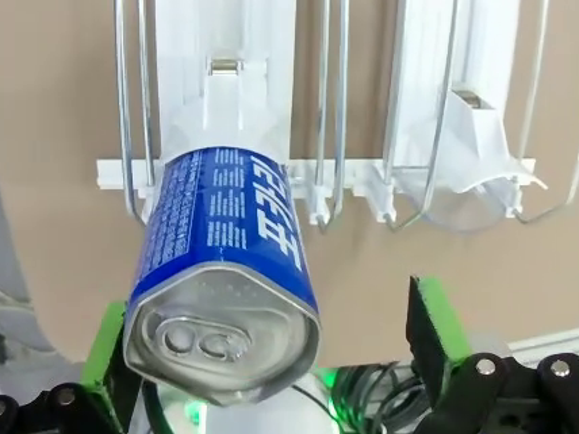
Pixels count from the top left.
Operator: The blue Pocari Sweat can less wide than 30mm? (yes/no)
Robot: no
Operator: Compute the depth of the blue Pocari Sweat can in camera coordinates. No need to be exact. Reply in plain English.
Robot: Roughly 115mm from the viewpoint.
